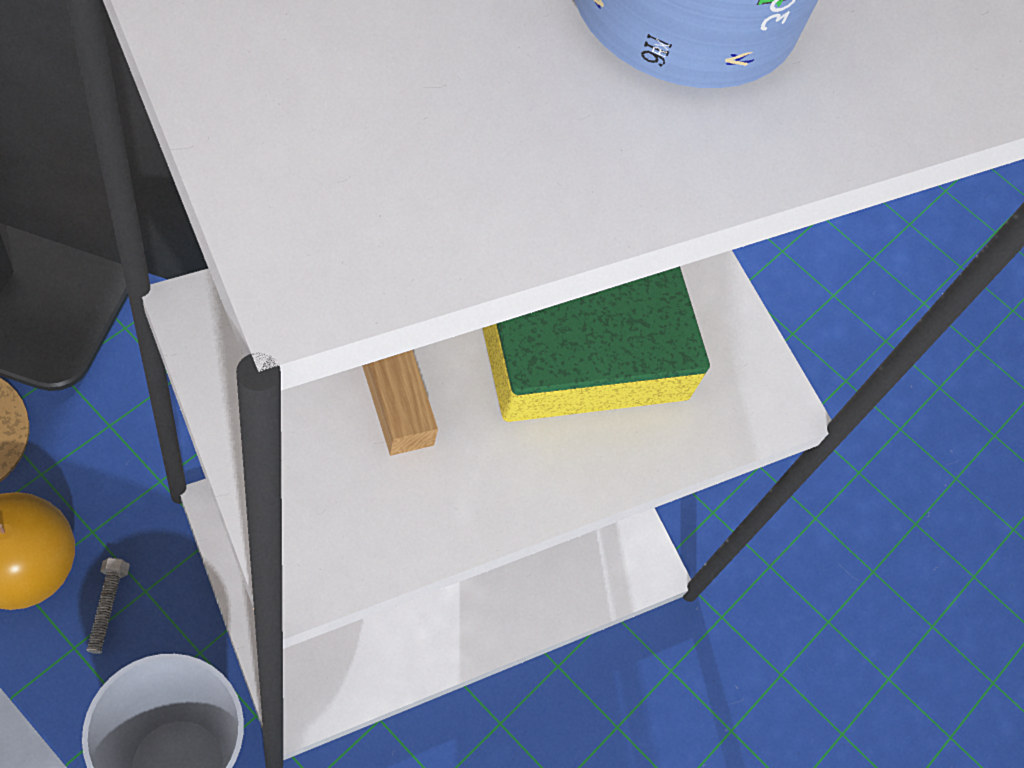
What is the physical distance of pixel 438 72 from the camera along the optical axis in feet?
1.293

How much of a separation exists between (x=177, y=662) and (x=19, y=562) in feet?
0.437

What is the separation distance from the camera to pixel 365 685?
32.82 inches

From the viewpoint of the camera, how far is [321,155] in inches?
14.67

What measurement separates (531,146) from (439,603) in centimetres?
53.4

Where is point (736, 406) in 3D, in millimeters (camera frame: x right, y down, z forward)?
(119, 12, 667)

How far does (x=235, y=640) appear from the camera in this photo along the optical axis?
32.83 inches

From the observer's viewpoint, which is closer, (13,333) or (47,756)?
(13,333)

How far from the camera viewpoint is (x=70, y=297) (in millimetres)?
936

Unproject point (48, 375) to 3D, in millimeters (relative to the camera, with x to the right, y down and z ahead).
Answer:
(-334, -6, 905)

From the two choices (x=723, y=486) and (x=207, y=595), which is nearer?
(x=207, y=595)

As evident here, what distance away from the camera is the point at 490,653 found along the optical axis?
857mm

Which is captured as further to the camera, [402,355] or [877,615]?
[877,615]

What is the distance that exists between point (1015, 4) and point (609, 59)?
15.8 cm

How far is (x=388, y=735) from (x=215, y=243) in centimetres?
55.5

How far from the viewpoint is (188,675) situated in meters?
0.751

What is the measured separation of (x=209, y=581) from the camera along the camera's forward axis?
865 mm
